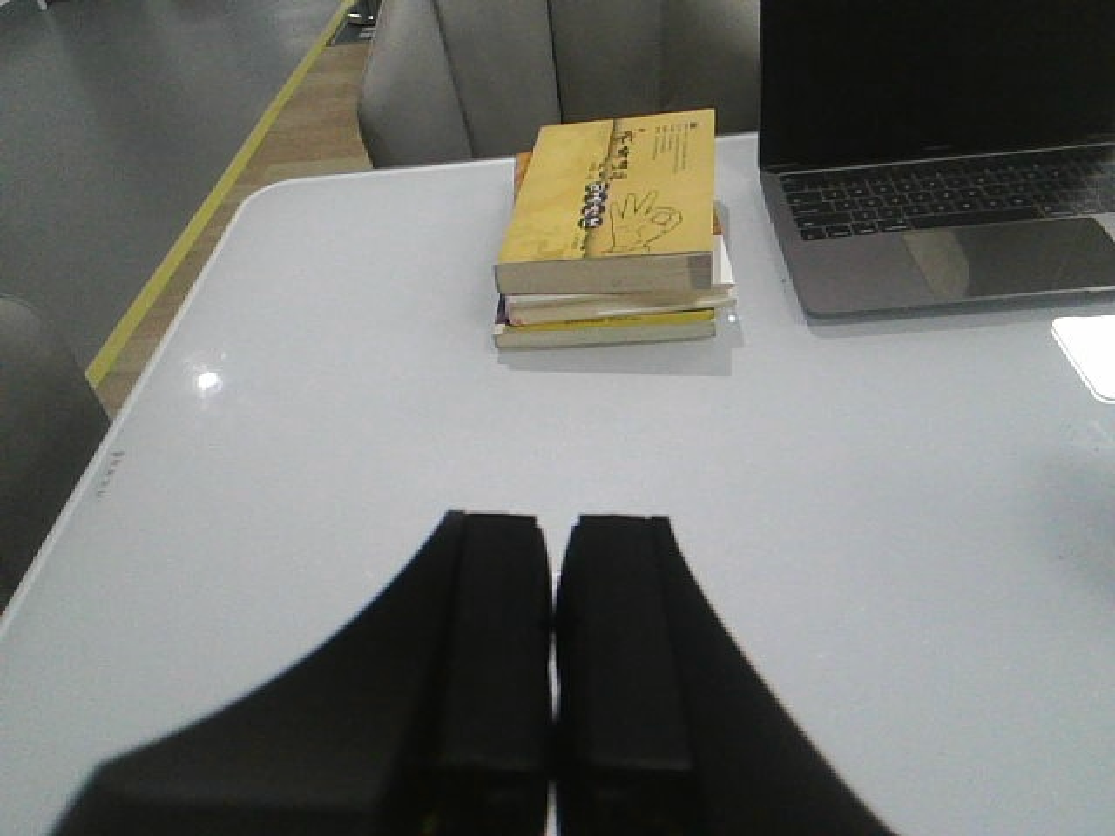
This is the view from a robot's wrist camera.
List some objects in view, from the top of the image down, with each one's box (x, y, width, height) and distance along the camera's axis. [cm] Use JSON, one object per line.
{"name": "gray laptop", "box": [760, 0, 355, 317], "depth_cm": 72.4}
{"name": "gray chair", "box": [357, 0, 403, 167], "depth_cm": 101.3}
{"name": "yellow book", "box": [495, 110, 219, 183], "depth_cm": 60.5}
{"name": "gray chair", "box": [0, 294, 110, 316], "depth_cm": 71.5}
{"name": "yellow book", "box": [493, 303, 223, 45], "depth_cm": 57.9}

